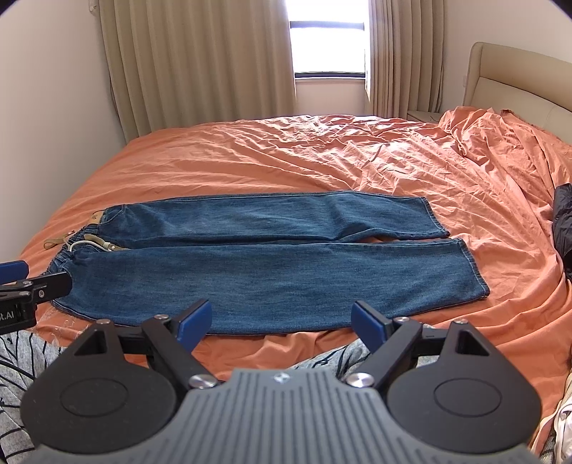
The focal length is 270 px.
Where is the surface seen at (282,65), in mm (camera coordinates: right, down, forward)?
(-10, -1187, 1521)

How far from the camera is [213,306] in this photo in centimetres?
41.8

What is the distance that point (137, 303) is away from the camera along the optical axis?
42.7cm

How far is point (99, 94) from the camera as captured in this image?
136.3 cm

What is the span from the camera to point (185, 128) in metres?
1.30

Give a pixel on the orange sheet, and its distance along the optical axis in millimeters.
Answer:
[322, 157], 856 millimeters

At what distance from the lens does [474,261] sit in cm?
43.2

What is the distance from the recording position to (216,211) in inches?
25.90

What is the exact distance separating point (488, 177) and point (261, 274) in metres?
0.81

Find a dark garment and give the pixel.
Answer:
(563, 221)

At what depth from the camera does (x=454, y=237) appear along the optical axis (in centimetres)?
52.1

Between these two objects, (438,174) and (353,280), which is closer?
(353,280)

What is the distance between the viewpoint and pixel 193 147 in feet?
3.38

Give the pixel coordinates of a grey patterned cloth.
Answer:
(21, 350)

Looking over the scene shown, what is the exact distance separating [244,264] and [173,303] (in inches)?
5.89

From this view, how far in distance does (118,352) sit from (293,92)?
1926 mm

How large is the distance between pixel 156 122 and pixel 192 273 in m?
1.78

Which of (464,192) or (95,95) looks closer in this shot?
(464,192)

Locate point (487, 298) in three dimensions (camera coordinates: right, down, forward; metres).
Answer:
(0.370, 0.104, 0.376)

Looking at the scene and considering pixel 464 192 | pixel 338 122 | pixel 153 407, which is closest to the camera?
pixel 153 407
